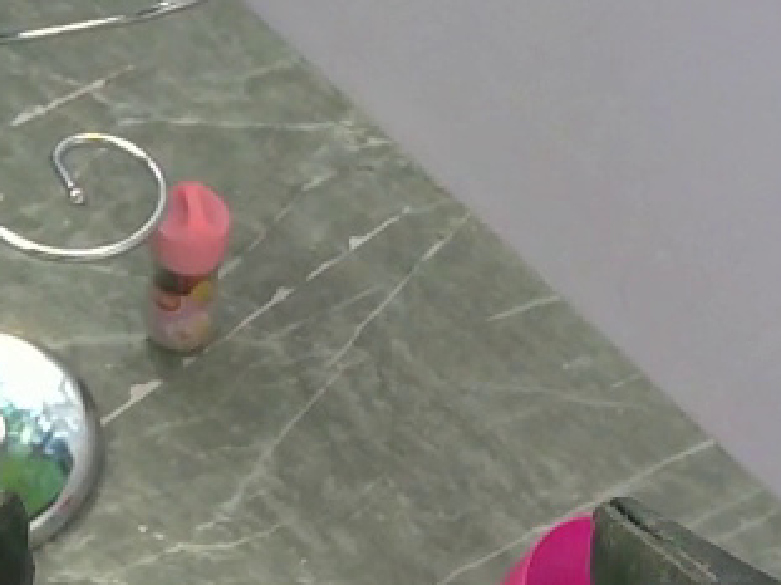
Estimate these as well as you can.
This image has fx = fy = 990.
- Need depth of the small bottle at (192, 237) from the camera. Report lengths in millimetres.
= 536
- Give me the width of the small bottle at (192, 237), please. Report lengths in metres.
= 0.037
